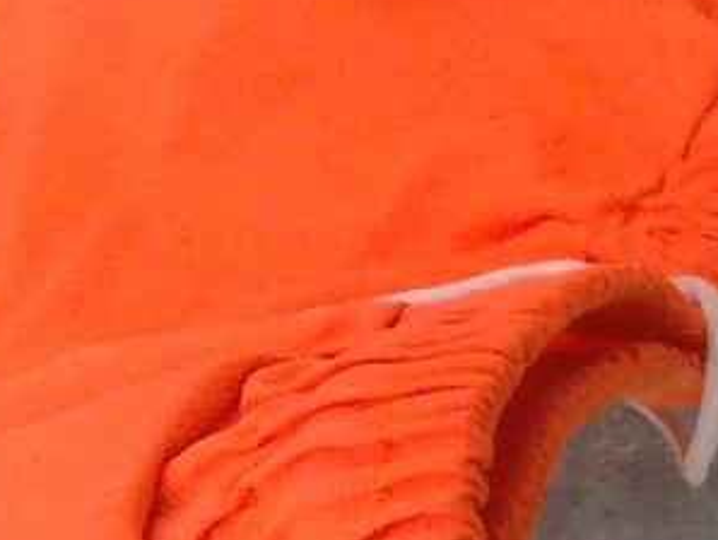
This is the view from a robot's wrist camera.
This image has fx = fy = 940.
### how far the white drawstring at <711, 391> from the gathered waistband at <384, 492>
~115 millimeters.

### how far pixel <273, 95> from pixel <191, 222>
~59 millimeters.

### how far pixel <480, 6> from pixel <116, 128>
~178 millimeters.

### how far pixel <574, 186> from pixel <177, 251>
~169 millimeters.

